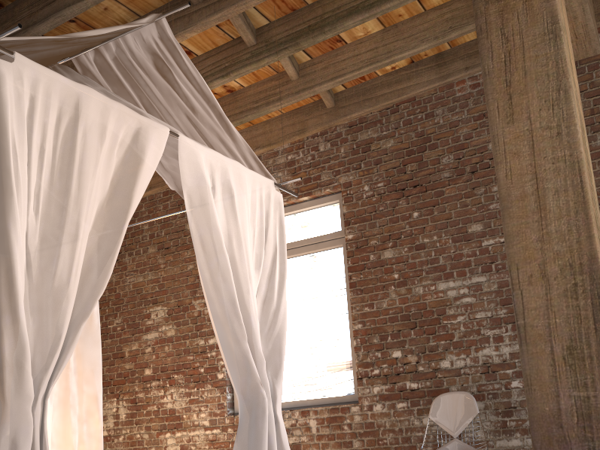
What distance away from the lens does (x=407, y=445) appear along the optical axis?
4.86 meters

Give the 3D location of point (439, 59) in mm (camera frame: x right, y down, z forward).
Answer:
(1114, -1321, 5390)

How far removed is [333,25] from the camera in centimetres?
454

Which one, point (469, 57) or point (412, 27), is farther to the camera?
point (469, 57)

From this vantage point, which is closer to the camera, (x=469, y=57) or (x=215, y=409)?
(x=469, y=57)

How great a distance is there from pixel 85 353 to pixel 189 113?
1.83m

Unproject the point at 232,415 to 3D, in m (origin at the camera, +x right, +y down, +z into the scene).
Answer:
(-0.60, 1.69, 5.82)

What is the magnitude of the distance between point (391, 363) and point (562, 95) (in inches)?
128

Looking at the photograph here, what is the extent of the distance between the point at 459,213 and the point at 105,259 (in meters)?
3.18

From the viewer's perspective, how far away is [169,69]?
3.46 meters

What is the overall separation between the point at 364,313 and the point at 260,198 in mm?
2010

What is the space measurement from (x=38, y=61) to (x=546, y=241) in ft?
7.90

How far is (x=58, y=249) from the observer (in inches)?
94.8

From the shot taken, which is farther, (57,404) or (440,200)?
(440,200)

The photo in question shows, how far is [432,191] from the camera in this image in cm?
523

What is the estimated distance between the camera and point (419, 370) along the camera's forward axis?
195 inches

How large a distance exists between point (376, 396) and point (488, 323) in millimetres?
1046

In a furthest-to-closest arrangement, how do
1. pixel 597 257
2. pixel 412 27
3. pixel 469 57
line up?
pixel 469 57 → pixel 412 27 → pixel 597 257

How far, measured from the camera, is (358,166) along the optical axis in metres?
5.63

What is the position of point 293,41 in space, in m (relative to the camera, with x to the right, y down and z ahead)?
(-0.04, -1.25, 4.68)

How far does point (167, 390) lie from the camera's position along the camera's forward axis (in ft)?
20.3

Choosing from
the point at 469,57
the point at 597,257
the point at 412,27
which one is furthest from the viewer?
the point at 469,57

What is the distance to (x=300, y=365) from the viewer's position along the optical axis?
18.4 ft
